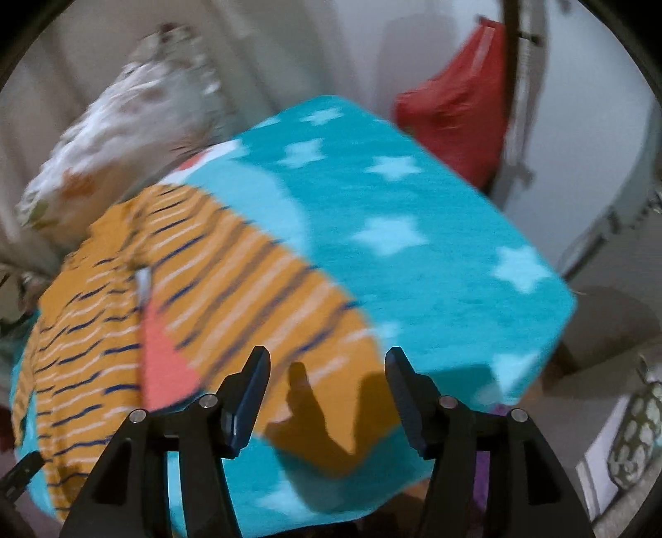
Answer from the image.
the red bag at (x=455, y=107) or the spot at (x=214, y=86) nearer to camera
spot at (x=214, y=86)
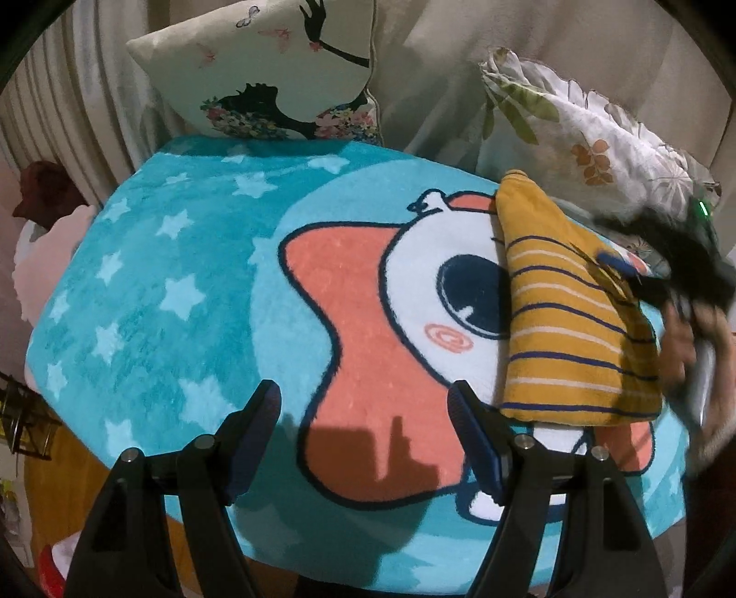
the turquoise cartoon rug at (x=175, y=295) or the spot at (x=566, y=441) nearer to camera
spot at (x=566, y=441)
